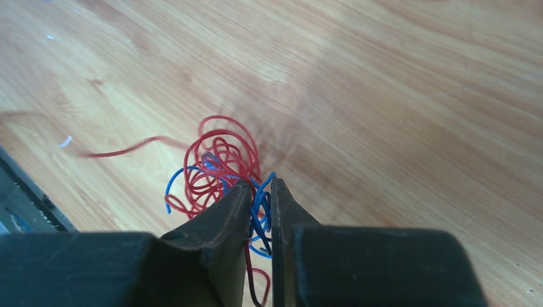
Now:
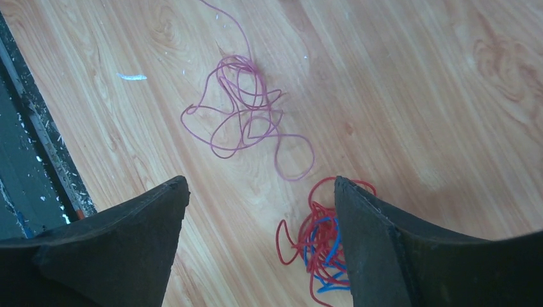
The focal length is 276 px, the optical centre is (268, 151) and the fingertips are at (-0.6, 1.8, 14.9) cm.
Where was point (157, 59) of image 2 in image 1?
[67, 117]
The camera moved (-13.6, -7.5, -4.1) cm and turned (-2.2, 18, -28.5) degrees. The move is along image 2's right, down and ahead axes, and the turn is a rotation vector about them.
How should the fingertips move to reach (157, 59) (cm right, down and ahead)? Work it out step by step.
Match in image 1: (67, 117)
Lens distortion: small
With the camera's turn undone = (67, 117) rotated by (2.2, -18, 28.5) degrees = (-46, -59)
Parallax in x = -46 - 157 = -203 px
Pixels from centre = -46 - 268 = -314 px
Depth = (focal length * move right - pixels from centre * move ahead) / parallax = (276 * (-13.6) - (-314) * (-4.1)) / (-203) = (-3753.6 - 1287.4) / (-203) = -5041 / (-203) = 24.8 cm
Right of the camera ≈ -10.1 cm
Down from the camera ≈ -8.4 cm
From the fingertips = (right, down, depth) - fingertips = (-10.1, -8.4, 24.8) - (-0.6, 1.8, 14.9) = (-9.5, -10.2, 9.9) cm
Between the fingers? no
